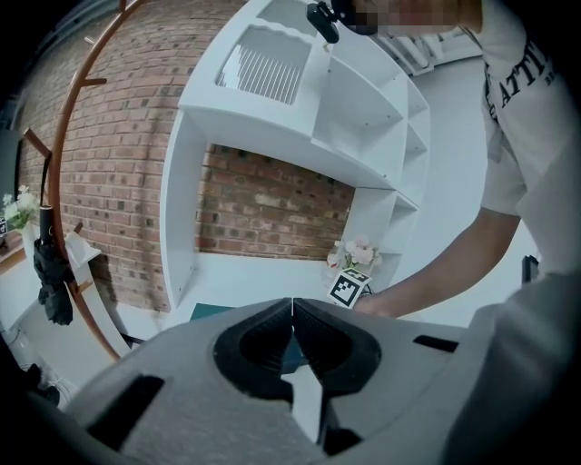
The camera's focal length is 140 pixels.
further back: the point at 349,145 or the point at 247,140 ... The point at 349,145
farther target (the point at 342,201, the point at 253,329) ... The point at 342,201
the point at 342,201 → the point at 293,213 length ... 30.5 centimetres
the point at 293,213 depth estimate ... 67.1 centimetres
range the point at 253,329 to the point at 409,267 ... 108.3 centimetres
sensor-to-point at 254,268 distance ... 58.5 centimetres
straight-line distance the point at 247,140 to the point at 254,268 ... 49.3 centimetres
